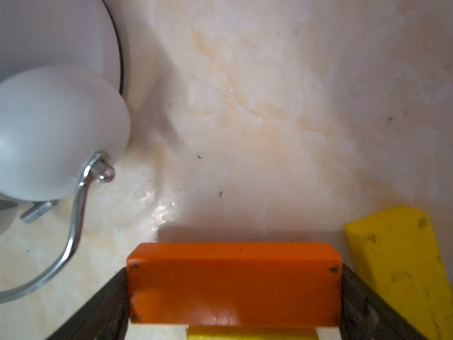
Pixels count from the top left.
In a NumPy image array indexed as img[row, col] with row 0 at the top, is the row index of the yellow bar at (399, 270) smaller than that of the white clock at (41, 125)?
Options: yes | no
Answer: no
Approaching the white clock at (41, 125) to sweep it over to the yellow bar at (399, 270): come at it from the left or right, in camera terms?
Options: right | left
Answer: left
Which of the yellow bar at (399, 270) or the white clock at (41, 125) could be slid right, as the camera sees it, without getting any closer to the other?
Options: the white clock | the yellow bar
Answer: the yellow bar
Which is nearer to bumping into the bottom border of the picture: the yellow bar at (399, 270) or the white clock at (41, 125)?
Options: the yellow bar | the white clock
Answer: the yellow bar
